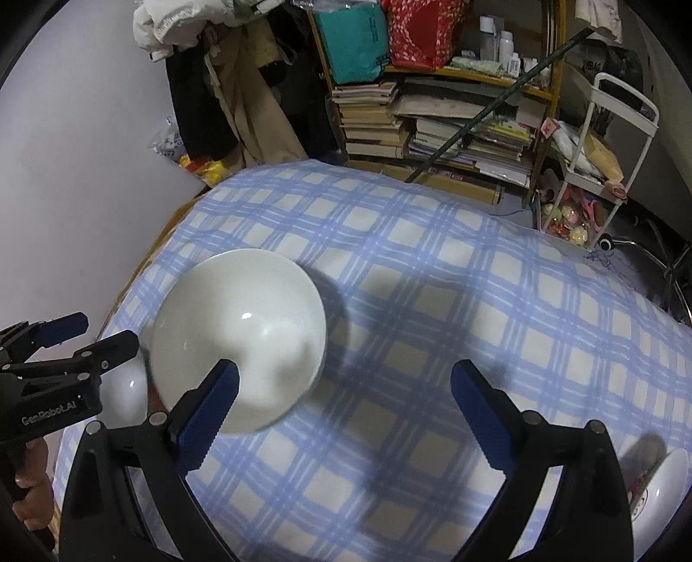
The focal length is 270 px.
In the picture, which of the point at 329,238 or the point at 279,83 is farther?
the point at 279,83

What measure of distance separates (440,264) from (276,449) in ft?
0.669

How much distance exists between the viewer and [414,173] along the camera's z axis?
75.7 cm

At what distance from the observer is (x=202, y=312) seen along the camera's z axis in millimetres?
195

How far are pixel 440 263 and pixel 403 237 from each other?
4.2cm

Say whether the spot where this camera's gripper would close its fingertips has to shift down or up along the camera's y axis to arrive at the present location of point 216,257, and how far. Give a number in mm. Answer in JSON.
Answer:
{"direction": "up", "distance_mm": 60}

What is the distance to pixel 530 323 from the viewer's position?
181mm

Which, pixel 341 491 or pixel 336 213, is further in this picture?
pixel 336 213

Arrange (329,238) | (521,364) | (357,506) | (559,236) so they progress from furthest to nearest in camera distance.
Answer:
(559,236)
(329,238)
(521,364)
(357,506)

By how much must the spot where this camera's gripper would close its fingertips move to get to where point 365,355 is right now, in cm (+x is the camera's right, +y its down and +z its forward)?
(1.4, 1.5, 6.7)

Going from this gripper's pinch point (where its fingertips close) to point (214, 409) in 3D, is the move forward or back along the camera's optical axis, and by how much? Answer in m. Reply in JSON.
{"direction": "back", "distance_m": 0.049}

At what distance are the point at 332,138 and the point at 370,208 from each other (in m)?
0.769

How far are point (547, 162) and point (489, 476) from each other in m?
1.013

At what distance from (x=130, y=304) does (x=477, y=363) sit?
0.426 meters

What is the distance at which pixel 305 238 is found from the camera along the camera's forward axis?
0.265 m

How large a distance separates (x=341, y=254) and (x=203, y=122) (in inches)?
31.59

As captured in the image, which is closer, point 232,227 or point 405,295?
point 405,295

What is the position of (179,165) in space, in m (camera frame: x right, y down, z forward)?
(-0.619, -0.456, 0.783)

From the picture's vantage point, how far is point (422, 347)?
0.189 metres

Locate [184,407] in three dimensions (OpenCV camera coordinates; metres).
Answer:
(-0.052, 0.039, 0.068)

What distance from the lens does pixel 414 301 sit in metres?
0.211

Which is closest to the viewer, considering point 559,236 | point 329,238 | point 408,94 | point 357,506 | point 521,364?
point 357,506

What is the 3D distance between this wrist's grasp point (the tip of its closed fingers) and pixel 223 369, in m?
0.061

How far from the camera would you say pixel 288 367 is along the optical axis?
0.197 meters

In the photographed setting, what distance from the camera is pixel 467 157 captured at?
731 millimetres

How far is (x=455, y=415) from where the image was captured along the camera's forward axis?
6.28 inches

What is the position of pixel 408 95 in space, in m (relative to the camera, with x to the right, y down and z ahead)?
(0.200, -0.607, 0.671)
